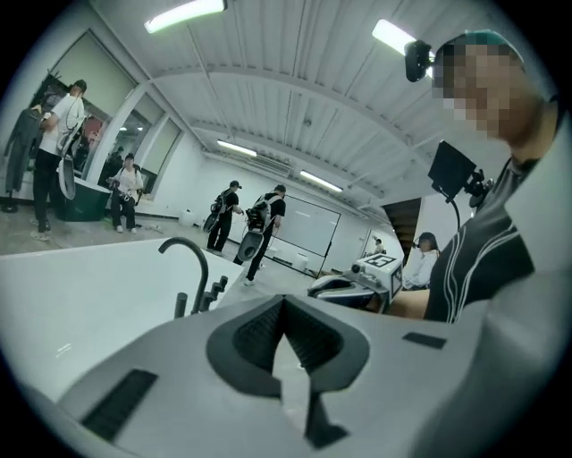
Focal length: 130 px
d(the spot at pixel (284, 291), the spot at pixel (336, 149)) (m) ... 2.74
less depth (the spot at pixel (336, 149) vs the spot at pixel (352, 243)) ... spot at pixel (336, 149)
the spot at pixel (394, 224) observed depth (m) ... 3.09
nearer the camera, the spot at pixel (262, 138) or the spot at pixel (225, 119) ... spot at pixel (225, 119)
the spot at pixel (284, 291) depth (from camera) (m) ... 2.18
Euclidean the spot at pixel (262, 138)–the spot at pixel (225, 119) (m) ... 0.88
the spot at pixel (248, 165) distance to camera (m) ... 3.74
